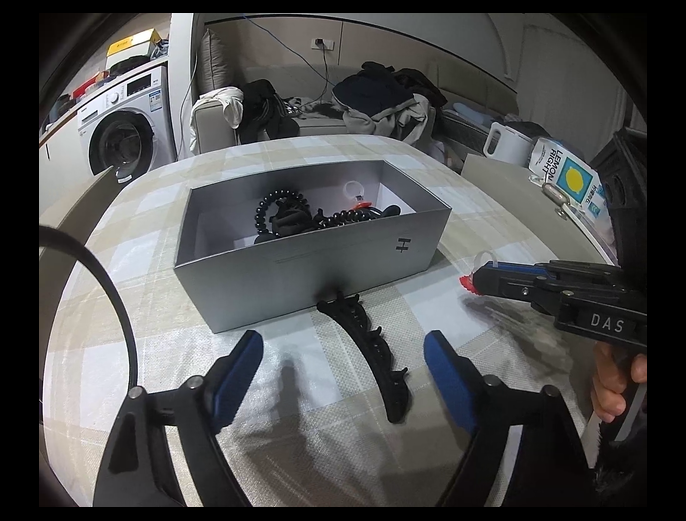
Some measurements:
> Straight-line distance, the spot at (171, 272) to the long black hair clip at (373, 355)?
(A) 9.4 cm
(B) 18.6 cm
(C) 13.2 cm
B
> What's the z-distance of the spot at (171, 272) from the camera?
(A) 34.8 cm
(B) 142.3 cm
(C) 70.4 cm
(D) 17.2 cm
D
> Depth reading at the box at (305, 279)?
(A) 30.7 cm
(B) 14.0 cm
B
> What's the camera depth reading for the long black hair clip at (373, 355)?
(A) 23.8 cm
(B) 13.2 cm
B
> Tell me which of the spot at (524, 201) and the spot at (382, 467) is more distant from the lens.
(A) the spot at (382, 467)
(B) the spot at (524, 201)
B
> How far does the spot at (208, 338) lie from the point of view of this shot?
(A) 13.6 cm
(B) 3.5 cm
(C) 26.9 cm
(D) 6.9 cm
A
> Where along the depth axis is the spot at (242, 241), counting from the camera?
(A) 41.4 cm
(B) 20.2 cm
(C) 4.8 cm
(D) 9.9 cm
B
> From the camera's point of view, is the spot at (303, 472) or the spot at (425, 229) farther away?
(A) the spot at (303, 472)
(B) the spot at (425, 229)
B
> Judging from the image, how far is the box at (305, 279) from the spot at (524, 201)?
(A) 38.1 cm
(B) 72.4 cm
A
